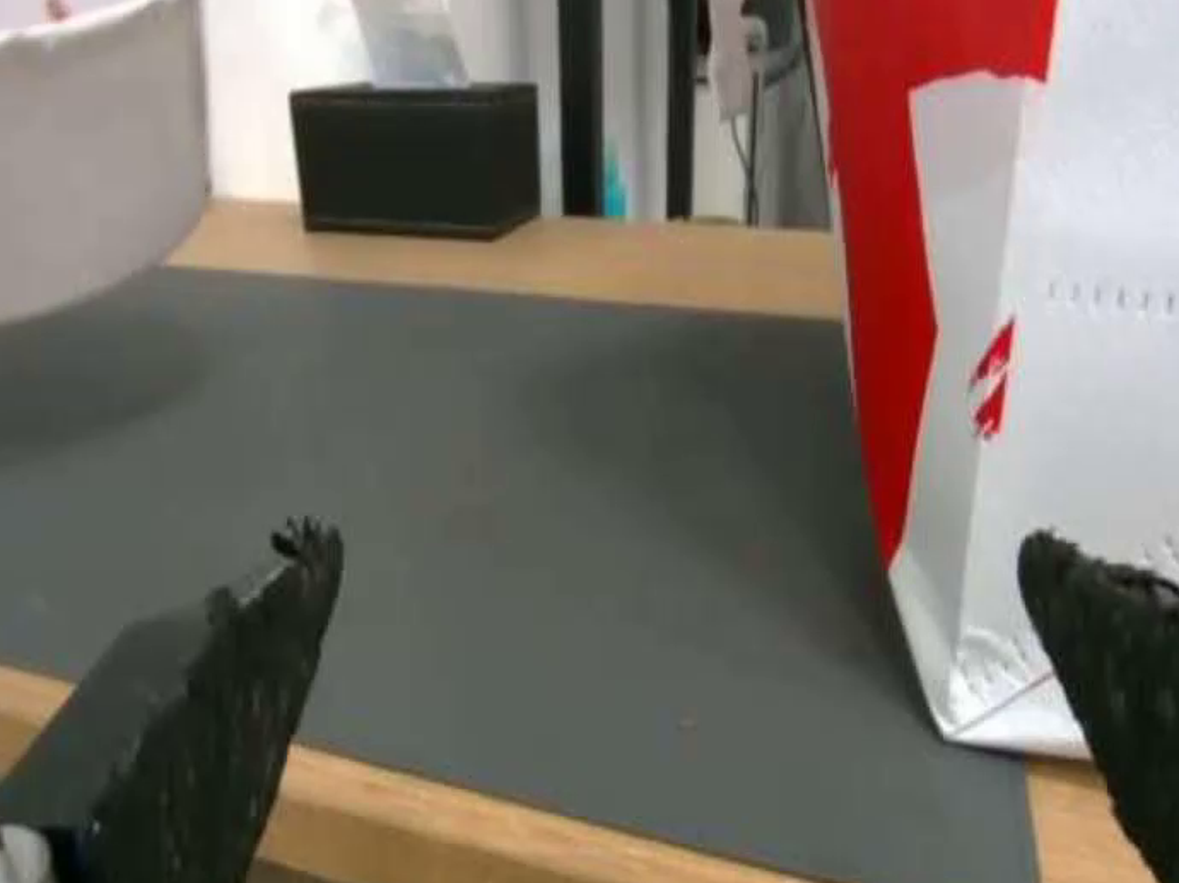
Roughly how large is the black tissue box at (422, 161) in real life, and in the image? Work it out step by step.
True size ~ 22.7 cm
Edge pixels: (298, 163), (537, 160)
Size in pixels = sqrt((537 - 298)**2 + (163 - 160)**2) = 239 px
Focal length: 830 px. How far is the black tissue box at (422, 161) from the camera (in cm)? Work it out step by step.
Depth = focal length * true size / size in pixels = 830 * 22.7 / 239 = 78.8 cm
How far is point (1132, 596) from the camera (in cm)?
10.2
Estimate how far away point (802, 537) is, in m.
0.329
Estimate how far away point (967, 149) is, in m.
0.199
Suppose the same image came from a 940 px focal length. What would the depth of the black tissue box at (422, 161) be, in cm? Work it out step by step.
Depth = focal length * true size / size in pixels = 940 * 22.7 / 239 = 89.3 cm
